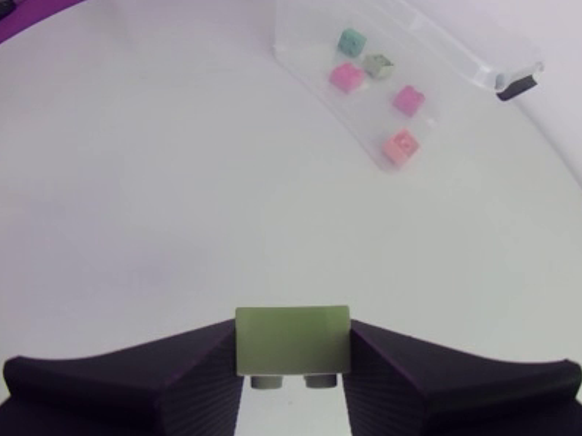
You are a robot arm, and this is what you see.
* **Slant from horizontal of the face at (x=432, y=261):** 0°
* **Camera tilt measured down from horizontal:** 62°
